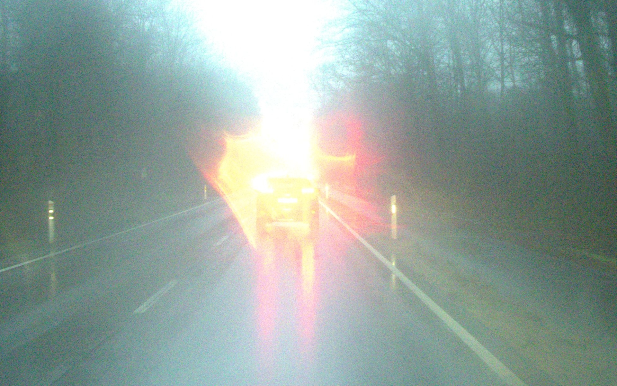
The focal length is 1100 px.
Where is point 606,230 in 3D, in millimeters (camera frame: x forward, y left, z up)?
(28576, -7796, -1053)

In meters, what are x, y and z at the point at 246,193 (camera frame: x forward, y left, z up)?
(29.50, 1.61, -0.11)

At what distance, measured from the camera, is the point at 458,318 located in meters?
11.9

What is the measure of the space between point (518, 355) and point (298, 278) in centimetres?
1998

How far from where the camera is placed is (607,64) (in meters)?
34.3

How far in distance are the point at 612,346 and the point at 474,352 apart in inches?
58.3

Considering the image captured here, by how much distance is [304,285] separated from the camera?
2939cm

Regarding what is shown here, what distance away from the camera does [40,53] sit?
3497 cm

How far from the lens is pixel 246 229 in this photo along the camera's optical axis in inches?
1159

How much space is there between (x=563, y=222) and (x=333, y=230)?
9.15m

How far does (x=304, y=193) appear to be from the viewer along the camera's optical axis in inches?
1161

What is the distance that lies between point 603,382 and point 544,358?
3.59 ft

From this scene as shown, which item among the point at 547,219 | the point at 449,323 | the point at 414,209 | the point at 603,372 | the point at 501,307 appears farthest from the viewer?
the point at 547,219

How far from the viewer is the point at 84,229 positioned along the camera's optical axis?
26918mm

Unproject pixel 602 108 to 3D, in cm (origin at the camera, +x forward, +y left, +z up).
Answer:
(3427, -920, 249)

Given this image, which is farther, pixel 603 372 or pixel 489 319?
pixel 489 319

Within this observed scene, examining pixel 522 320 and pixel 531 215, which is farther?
pixel 531 215

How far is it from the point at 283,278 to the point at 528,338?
63.0ft

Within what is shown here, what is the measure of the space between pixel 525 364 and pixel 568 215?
25.4 meters

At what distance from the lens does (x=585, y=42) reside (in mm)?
34659

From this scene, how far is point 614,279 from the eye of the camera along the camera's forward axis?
19.0 meters

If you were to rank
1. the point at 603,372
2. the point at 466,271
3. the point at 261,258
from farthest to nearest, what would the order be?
the point at 261,258 > the point at 466,271 > the point at 603,372

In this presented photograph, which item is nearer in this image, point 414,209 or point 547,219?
point 414,209
